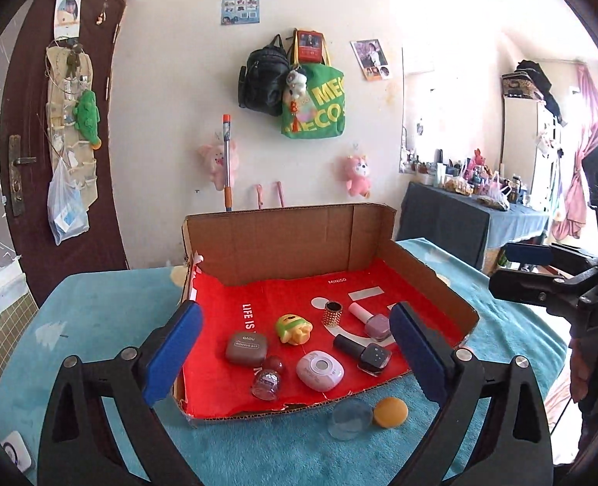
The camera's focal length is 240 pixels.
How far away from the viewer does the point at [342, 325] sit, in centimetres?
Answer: 32.9 cm
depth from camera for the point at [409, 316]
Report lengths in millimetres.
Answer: 92 mm
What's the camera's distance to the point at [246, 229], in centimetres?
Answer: 37.3 cm
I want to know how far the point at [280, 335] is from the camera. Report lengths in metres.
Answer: 0.277 m
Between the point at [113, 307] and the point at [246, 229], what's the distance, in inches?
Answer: 11.3 in
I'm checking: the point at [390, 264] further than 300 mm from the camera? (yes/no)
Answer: Yes
